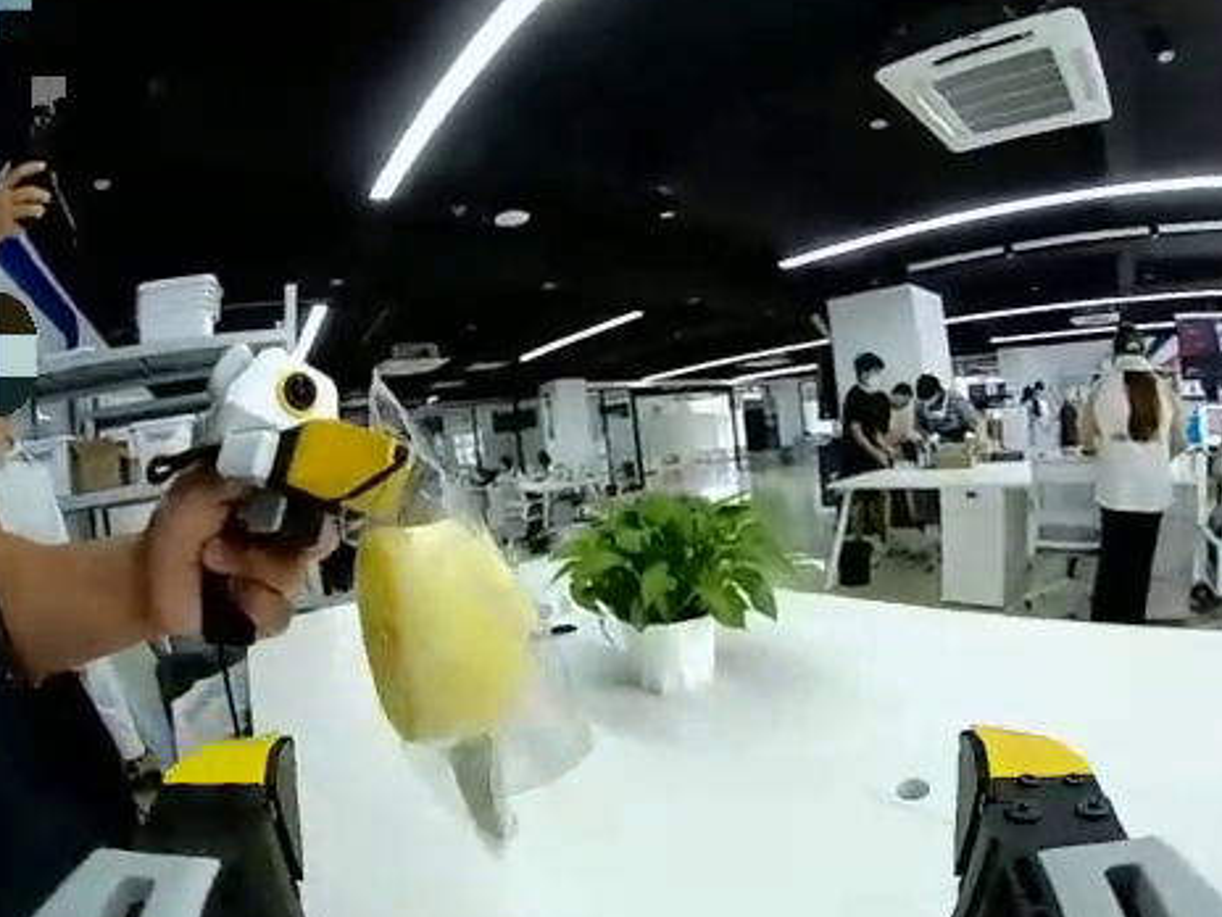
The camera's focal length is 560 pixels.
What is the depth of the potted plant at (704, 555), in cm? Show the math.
Physical span ≈ 26.8 cm
Edge pixels: (621, 625), (755, 513)
Apparent span = √((755 - 621)² + (625 - 513)²) = 175 px
Depth = focal length · physical span / apparent span = 560 · 26.8 / 175 = 85.8 cm
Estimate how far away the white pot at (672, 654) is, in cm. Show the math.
Physical span ≈ 13.5 cm
Edge pixels: (630, 661), (713, 652)
Apparent span = √((713 - 630)² + (661 - 652)²) = 83 px
Depth = focal length · physical span / apparent span = 560 · 13.5 / 83 = 91.1 cm
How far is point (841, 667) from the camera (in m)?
0.838
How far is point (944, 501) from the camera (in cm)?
282.0
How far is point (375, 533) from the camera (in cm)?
16.2
